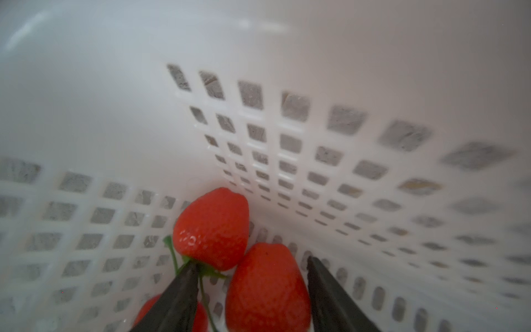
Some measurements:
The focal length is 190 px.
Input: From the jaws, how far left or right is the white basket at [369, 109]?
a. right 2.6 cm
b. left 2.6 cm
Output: a.
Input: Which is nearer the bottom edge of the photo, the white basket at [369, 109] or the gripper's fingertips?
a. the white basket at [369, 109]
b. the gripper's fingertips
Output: b.
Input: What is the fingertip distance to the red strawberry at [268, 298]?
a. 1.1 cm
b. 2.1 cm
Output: b.
